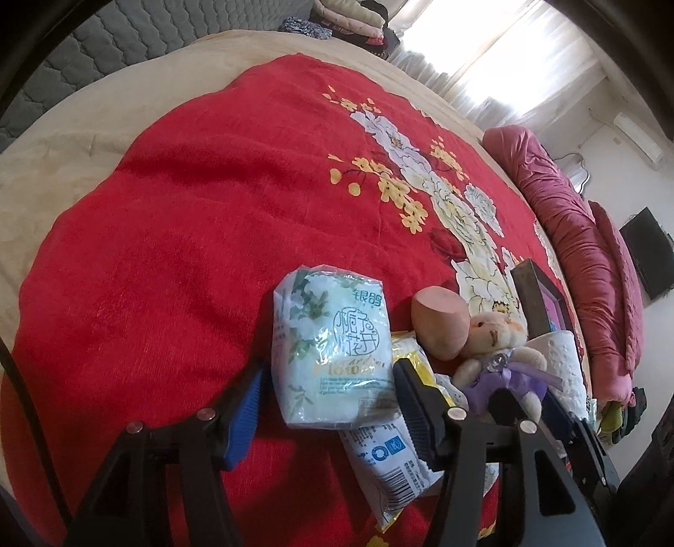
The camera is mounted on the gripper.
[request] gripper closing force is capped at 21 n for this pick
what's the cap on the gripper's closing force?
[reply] it's capped at 21 n.
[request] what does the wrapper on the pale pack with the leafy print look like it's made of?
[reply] it looks like thin, clear shiny plastic.
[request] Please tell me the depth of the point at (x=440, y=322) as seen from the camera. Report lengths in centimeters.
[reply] around 15.0 centimeters
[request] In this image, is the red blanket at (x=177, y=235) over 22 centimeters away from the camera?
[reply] no
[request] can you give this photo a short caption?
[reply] a robot gripper reaches over a bed with a small pack, a soft toy and other odds and ends on it.
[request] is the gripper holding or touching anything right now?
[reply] it looks like the pale flowery pack is between the gripper's fingers, though it's hard to tell if they've closed on it.
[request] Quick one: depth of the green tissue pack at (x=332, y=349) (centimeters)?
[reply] around 10.7 centimeters
